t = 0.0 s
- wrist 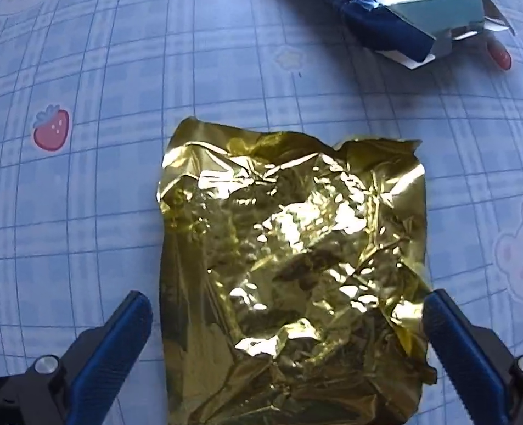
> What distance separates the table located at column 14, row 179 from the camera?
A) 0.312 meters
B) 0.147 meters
B)
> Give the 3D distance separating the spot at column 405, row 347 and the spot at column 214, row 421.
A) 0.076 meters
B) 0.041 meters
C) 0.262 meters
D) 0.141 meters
A)
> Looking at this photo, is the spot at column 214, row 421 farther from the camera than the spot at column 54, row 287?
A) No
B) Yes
A)
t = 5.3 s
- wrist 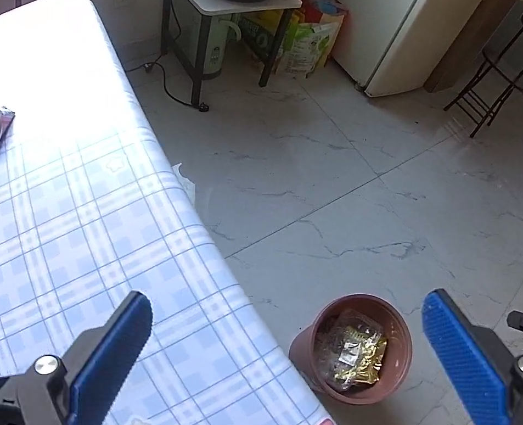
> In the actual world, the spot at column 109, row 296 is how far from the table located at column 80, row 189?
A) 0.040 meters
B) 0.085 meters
B)
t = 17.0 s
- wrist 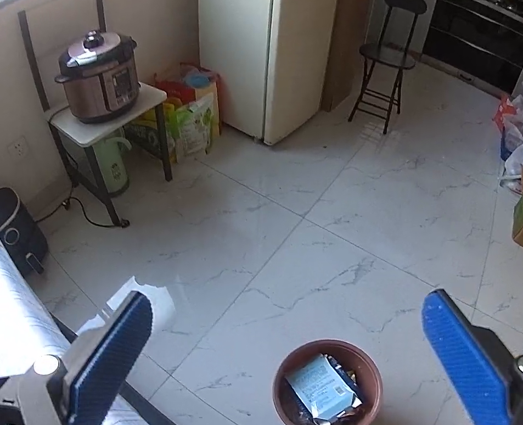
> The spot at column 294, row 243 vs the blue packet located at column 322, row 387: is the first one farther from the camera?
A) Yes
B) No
A)
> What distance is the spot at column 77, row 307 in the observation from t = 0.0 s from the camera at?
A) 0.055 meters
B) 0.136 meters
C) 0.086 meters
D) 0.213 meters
B)
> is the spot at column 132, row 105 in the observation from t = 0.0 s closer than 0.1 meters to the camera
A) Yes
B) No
B)
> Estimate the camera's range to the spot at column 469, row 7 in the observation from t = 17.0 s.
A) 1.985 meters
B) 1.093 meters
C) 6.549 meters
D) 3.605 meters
A)
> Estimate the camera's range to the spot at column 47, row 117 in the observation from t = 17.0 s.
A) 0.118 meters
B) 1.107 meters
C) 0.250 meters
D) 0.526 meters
B)
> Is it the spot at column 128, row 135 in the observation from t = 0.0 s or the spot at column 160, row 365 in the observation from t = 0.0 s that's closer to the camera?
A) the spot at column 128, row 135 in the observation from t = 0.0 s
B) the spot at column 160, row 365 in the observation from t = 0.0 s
B)
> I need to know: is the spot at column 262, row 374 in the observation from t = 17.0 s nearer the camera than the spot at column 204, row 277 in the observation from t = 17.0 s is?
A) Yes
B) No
A)
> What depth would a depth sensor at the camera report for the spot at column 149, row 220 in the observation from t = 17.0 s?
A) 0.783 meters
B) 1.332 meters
B)
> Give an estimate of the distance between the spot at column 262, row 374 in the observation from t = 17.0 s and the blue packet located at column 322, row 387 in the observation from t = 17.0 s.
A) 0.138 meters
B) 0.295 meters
B)
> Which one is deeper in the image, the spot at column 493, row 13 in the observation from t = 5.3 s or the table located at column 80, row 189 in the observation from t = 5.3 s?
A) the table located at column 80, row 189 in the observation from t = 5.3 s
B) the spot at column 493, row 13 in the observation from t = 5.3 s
B)
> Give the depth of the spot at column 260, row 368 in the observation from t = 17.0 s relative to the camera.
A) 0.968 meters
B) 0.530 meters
A)
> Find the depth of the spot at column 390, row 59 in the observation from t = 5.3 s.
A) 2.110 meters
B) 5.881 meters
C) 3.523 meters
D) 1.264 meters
D)
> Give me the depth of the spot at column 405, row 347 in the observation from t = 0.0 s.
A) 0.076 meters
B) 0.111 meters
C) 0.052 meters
B)
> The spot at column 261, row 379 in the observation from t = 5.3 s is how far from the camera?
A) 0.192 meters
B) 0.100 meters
A)
